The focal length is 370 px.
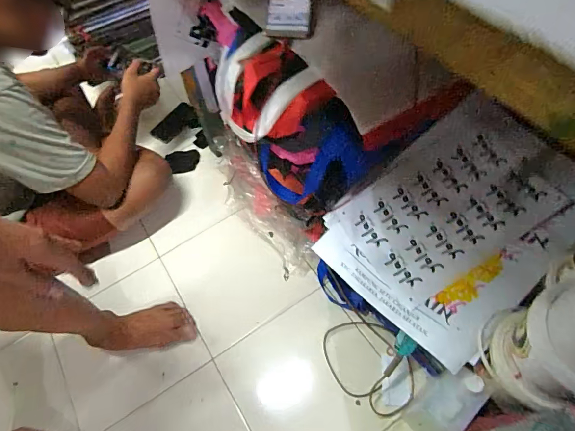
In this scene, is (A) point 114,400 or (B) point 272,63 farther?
(A) point 114,400

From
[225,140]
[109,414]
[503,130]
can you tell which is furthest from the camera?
[225,140]

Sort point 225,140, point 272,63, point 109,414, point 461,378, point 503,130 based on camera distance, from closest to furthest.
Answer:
point 461,378 → point 272,63 → point 503,130 → point 109,414 → point 225,140

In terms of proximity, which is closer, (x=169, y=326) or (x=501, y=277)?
(x=501, y=277)

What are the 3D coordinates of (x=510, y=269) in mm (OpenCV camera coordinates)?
(345, 84, 586)

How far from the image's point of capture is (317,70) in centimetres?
58.4

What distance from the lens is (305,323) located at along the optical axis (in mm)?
827

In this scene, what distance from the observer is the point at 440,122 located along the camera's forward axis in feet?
2.216

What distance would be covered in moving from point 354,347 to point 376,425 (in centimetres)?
14.8

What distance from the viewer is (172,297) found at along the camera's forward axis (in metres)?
0.887

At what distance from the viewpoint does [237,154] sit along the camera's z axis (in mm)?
1011

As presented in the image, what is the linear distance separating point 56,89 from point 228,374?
905 mm

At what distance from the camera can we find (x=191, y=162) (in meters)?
1.109

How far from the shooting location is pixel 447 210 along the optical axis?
658mm

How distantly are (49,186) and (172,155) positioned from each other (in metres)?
0.437

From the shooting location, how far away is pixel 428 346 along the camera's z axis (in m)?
0.537

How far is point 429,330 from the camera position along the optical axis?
1.804ft

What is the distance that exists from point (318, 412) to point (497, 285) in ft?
1.378

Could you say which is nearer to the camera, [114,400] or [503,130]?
[503,130]

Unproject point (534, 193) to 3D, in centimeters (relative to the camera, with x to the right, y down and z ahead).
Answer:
(42.1, -3.7, 65.2)

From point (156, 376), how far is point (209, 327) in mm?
153

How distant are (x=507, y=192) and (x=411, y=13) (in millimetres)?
543

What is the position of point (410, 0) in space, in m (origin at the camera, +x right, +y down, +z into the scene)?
(0.069, -0.121, 0.216)
